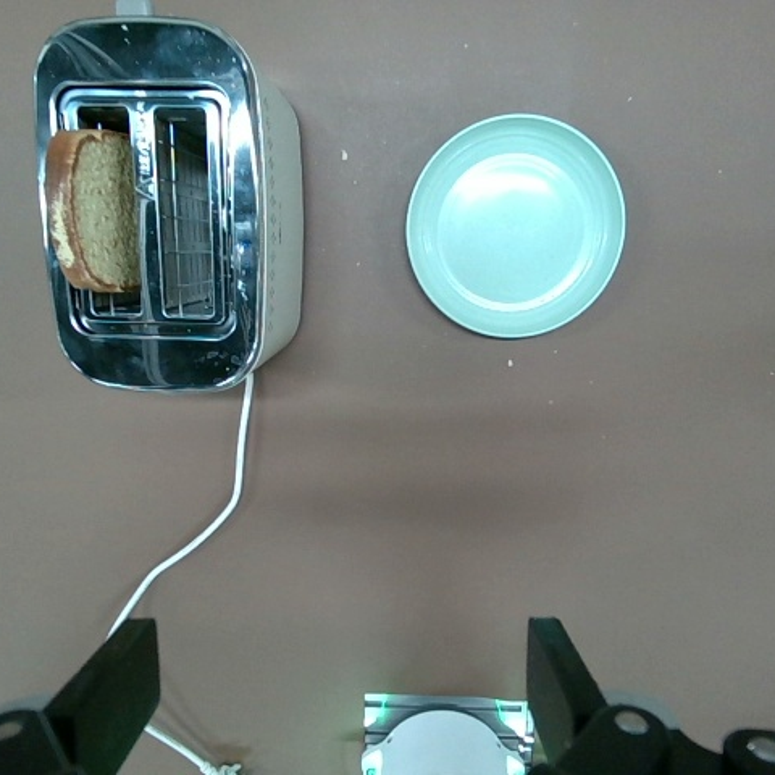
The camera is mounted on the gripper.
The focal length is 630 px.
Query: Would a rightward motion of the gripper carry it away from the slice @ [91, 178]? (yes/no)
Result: Yes
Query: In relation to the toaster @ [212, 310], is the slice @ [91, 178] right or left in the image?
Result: Left
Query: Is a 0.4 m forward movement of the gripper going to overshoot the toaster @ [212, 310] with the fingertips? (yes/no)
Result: Yes
